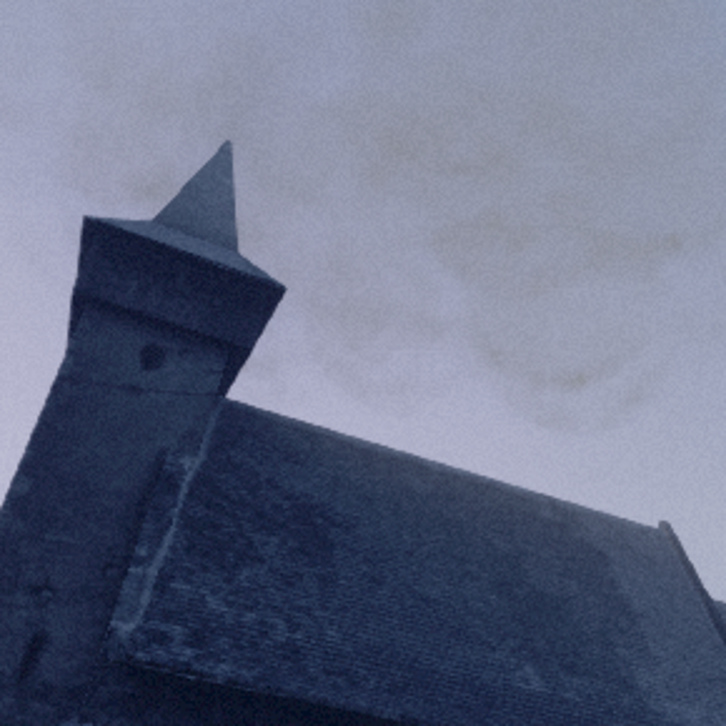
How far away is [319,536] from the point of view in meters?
15.9

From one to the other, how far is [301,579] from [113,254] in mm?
7912

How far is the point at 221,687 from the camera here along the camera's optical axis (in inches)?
491

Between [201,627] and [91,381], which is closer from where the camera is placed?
[201,627]

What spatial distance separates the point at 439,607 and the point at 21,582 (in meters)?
7.63

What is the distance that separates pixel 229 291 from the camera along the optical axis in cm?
1787

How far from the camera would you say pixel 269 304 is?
18591 millimetres

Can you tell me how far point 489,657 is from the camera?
584 inches

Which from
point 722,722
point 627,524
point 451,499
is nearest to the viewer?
point 722,722

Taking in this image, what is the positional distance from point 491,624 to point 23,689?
848 centimetres

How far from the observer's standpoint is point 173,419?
1646cm

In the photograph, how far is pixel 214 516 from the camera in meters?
15.3

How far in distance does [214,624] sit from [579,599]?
8.44 m

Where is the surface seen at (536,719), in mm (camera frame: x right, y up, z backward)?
(3092, -6340, -13911)

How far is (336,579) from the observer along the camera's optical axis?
15071 millimetres

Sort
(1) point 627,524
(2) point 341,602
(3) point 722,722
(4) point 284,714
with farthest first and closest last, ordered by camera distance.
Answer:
(1) point 627,524, (3) point 722,722, (2) point 341,602, (4) point 284,714

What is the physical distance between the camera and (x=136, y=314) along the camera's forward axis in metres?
17.0

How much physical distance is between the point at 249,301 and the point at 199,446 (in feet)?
11.5

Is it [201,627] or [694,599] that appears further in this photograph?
[694,599]

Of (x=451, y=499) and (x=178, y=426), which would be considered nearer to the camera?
(x=178, y=426)

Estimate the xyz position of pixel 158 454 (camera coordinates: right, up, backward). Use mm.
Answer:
(-4004, -1865, -16075)

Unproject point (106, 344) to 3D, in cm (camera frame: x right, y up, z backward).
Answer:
(-519, 33, -1663)

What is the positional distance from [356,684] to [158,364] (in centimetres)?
764
